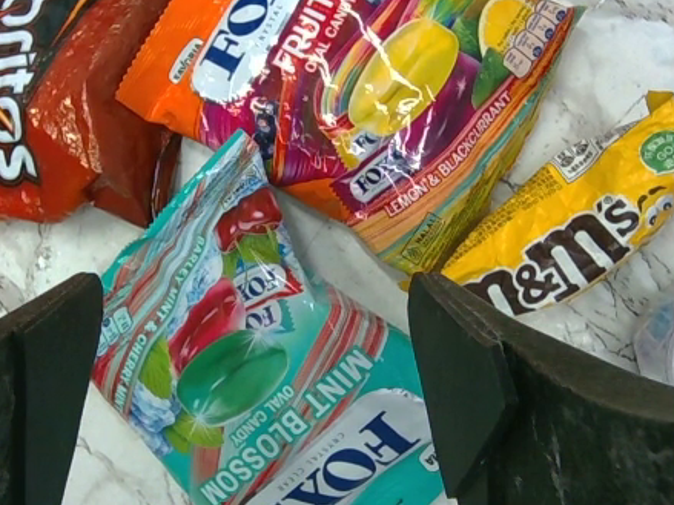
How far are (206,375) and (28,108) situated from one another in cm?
14.5

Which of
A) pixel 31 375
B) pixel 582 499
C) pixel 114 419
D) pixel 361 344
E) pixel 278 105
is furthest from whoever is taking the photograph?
pixel 114 419

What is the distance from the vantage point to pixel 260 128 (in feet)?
0.830

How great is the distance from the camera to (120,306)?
0.264 metres

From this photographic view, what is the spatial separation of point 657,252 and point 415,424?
0.123 m

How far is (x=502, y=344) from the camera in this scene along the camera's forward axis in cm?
10.0

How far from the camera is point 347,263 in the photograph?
276 mm

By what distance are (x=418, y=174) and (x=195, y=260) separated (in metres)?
0.099

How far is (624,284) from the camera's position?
0.261 meters

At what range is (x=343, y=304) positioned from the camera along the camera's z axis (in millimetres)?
235

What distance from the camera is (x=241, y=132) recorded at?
0.254 meters

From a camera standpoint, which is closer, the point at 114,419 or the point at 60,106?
the point at 60,106

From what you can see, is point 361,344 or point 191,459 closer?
point 361,344

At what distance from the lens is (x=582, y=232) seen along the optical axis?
0.232m

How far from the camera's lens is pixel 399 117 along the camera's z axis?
0.240 meters

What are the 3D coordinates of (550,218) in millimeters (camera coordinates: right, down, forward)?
(80, -13, 235)

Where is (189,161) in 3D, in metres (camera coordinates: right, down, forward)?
(-0.071, -0.044, 0.286)

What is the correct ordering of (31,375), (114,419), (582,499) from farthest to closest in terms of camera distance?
(114,419)
(31,375)
(582,499)

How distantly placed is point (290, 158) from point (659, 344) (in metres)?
0.153

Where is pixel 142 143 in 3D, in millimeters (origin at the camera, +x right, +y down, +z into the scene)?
(-89, -50, 268)

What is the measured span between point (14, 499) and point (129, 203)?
0.181m

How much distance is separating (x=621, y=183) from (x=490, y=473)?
159 millimetres

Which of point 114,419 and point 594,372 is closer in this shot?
point 594,372
